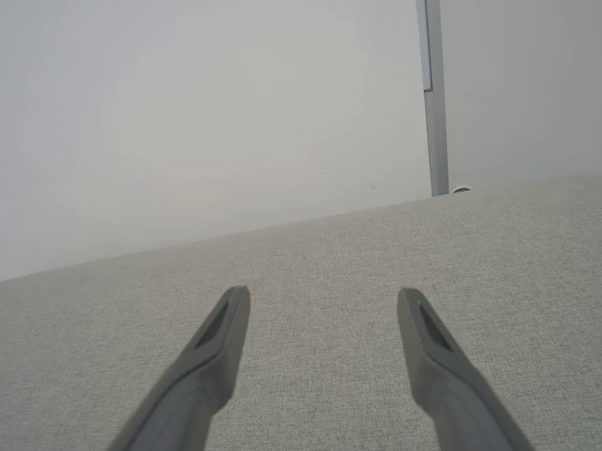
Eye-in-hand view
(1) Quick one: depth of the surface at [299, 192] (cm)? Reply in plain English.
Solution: The camera is separated from the surface at [299, 192] by 69.1 centimeters.
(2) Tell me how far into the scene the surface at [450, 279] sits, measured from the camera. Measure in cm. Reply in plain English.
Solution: The z-distance from the camera to the surface at [450, 279] is 30.6 centimeters.
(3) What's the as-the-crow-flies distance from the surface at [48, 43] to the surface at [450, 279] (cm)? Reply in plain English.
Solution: The segment joining the surface at [48, 43] and the surface at [450, 279] has a length of 68.4 centimeters.
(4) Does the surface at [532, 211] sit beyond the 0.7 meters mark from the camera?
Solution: nope
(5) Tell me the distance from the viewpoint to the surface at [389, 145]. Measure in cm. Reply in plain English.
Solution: Looking through the camera, the surface at [389, 145] is about 64.8 centimeters away.
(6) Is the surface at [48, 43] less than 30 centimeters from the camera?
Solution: nope
